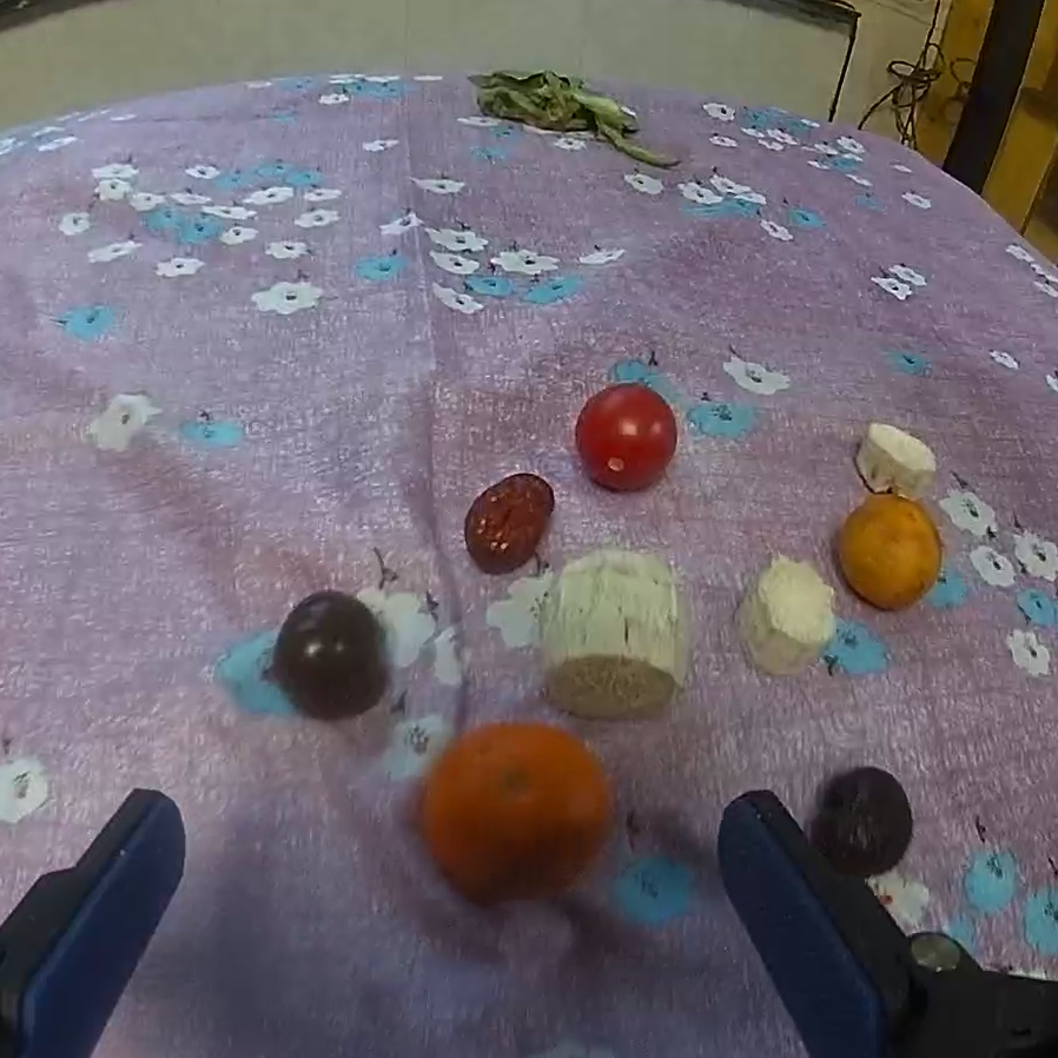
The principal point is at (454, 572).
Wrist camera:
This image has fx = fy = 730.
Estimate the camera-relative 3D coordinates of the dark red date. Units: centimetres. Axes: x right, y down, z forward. 1.6, -1.8, 17.8
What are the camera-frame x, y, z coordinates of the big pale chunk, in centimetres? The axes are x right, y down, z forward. 3.4, 0.8, 14.2
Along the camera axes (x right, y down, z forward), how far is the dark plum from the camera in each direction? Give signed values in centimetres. 9.0, 4.9, 13.2
